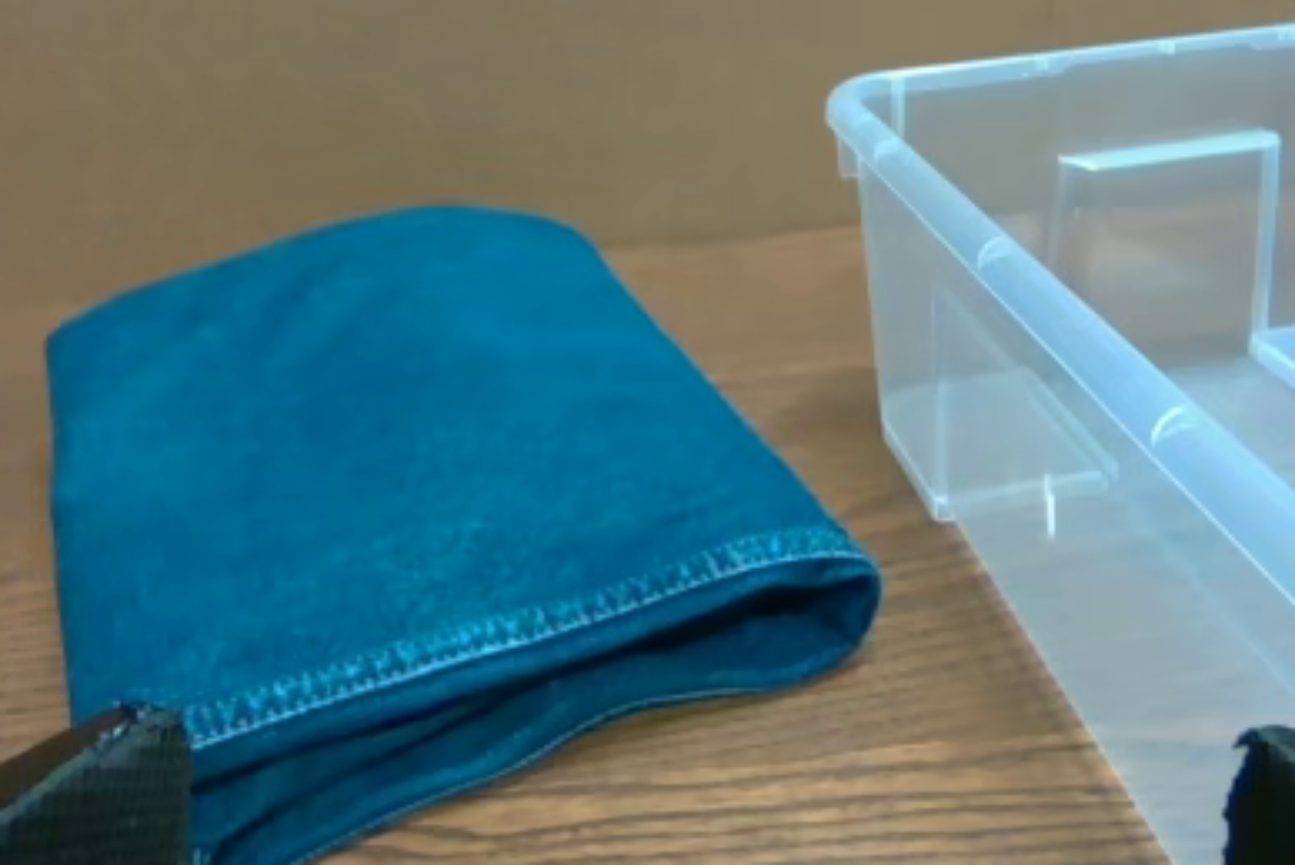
> the cloth at x=438, y=532 how wide
My estimate is 20.6cm.
> Give the depth of the cloth at x=438, y=532 relative to the camera.
Close to 30.3cm.
